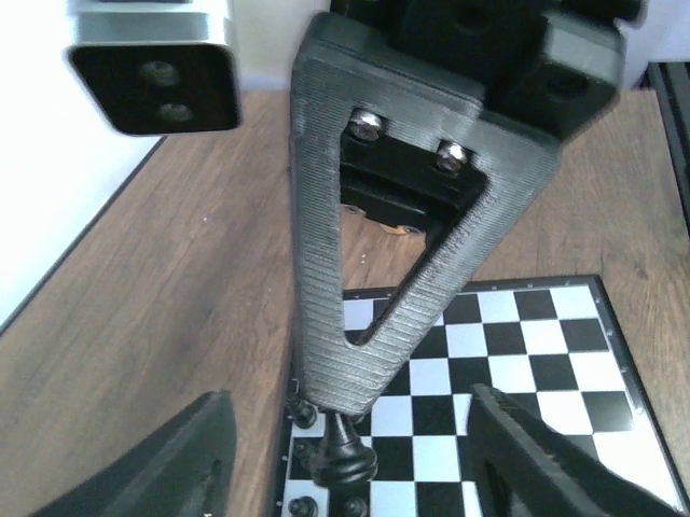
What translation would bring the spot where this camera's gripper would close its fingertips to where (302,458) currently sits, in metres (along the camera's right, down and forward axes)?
(-0.036, 0.115, 0.226)

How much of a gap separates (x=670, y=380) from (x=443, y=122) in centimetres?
35.2

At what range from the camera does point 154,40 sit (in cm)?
10.6

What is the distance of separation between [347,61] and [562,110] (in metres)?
0.05

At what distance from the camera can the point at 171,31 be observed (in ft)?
0.35

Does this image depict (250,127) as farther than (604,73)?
Yes

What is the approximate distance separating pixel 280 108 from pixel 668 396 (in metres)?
0.62

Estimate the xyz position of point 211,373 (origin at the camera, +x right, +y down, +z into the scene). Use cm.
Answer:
(-13.2, 10.7, 40.4)

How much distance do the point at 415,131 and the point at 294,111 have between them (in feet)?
0.09

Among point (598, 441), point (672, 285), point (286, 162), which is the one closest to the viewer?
point (598, 441)

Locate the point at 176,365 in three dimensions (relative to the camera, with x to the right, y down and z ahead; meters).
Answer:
(-0.172, 0.103, 0.417)

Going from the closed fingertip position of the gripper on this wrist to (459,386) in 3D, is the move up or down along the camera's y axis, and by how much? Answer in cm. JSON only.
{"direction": "down", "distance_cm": 6.5}

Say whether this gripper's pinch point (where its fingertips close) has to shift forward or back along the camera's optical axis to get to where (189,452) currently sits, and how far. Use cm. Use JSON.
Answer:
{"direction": "back", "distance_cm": 2.5}

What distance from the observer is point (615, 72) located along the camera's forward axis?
0.08 metres

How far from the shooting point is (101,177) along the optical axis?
628 mm

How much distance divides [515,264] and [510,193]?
0.35 meters

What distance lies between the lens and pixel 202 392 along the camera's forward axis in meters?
0.39

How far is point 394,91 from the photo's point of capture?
92mm

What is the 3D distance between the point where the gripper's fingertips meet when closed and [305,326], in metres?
0.02

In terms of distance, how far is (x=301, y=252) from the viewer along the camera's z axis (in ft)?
0.30

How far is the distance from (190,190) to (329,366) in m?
0.56

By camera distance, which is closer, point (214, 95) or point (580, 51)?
point (580, 51)

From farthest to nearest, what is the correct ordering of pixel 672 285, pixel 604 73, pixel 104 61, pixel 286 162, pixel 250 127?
pixel 250 127 → pixel 286 162 → pixel 672 285 → pixel 104 61 → pixel 604 73

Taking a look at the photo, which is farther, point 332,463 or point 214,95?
point 214,95

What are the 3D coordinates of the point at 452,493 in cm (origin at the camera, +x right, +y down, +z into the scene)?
(7.2, 16.1, 29.2)

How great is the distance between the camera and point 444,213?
0.12 metres

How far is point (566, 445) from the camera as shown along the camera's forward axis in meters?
0.07
